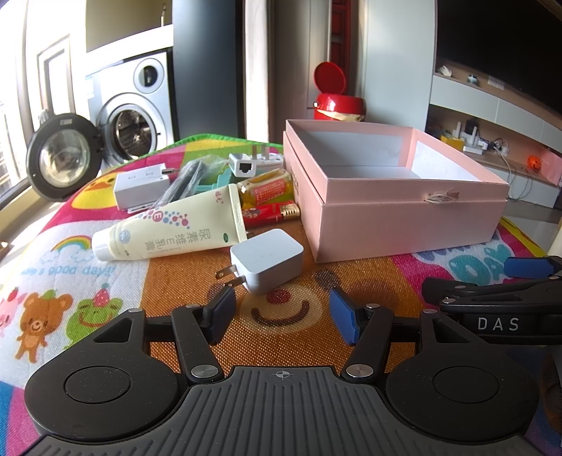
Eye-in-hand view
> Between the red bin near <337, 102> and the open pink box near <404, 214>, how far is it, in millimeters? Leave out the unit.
1056
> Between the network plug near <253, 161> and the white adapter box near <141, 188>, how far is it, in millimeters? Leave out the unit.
131
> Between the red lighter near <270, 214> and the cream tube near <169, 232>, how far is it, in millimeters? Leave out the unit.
94
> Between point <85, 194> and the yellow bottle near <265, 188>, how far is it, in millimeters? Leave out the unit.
266
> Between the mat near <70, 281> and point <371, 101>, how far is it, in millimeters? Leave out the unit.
1652
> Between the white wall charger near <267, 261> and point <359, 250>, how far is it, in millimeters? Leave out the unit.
75
